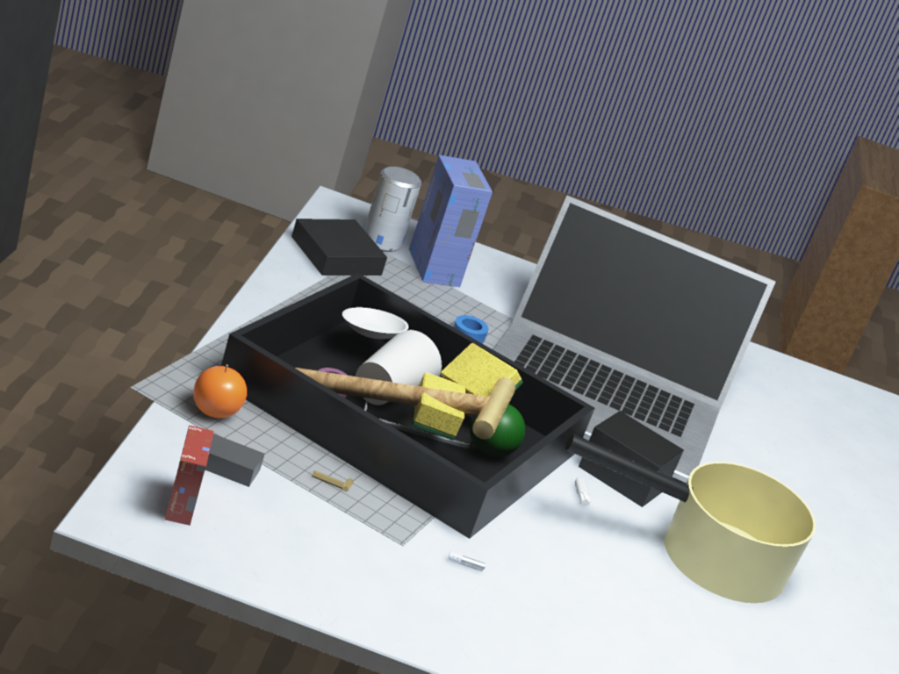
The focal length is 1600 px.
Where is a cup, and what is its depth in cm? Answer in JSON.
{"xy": [402, 361], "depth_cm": 210.6}
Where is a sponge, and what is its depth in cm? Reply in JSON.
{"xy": [478, 371], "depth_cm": 209.5}
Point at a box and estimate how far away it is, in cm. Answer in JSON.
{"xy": [449, 221], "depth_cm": 243.6}
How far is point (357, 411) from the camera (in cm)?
197.4
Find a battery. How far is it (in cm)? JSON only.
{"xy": [466, 561], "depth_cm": 189.1}
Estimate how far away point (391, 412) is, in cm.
211.5
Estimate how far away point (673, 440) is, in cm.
226.6
